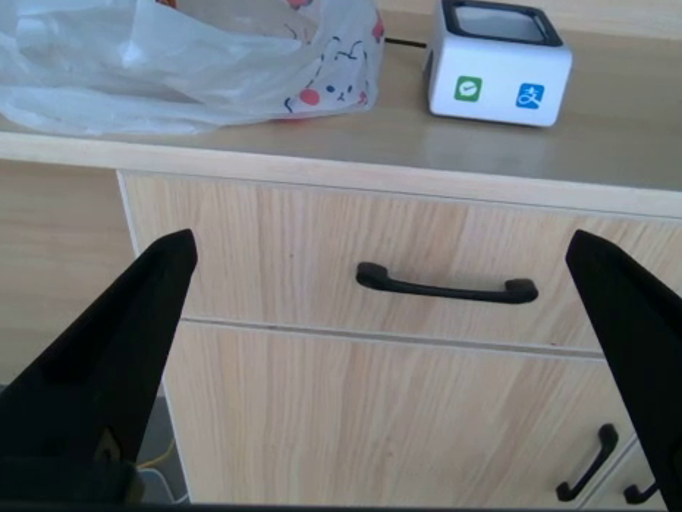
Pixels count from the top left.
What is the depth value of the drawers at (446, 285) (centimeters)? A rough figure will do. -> 36 cm.
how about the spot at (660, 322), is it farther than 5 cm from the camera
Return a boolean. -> True
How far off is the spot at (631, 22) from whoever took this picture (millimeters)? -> 559 mm.
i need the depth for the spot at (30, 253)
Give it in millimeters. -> 918 mm.
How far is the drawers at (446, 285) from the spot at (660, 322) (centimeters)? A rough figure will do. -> 27 cm.
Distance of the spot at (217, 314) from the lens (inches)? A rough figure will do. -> 15 in.
